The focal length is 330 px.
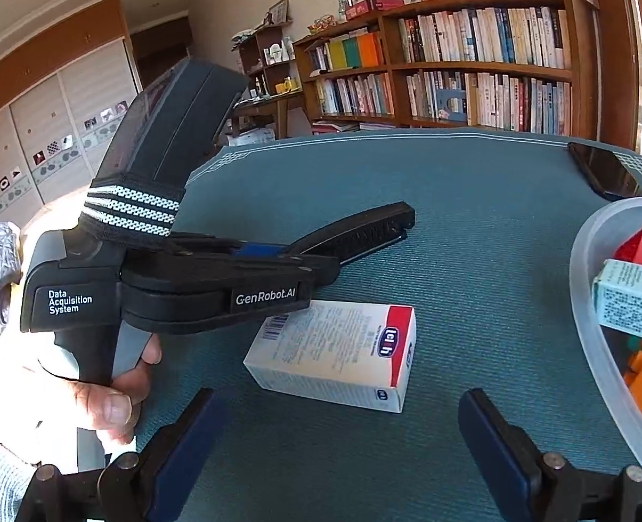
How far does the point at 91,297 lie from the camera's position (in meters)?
0.09

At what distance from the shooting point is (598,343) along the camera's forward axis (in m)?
0.09

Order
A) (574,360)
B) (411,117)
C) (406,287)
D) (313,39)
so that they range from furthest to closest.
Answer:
(313,39), (411,117), (406,287), (574,360)

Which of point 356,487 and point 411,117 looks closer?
point 356,487

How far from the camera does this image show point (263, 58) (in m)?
2.15

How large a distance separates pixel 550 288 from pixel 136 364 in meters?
0.23

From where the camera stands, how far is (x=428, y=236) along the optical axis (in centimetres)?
23.1

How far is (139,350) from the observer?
0.414ft

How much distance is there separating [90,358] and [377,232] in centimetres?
18.9

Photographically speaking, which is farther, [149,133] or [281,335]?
[281,335]

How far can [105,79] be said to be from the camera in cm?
255.2

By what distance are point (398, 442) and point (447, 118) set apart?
1.34 metres

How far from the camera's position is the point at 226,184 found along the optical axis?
0.45 meters

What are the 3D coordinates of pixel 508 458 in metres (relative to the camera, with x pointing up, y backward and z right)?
(-0.050, -0.063, 0.048)

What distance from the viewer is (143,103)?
108 mm

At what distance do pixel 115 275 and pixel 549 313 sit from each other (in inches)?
8.04

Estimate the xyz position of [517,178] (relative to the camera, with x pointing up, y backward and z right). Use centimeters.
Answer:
(8.9, -28.1, 19.5)

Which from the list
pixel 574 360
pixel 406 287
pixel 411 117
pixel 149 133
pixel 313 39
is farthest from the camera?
pixel 313 39

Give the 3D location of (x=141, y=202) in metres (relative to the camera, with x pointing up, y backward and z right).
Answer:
(0.021, -0.098, -0.060)

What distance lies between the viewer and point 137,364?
13.2 centimetres

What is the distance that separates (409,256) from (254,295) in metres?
0.13

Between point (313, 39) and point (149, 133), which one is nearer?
point (149, 133)

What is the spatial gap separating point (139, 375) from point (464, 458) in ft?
0.49
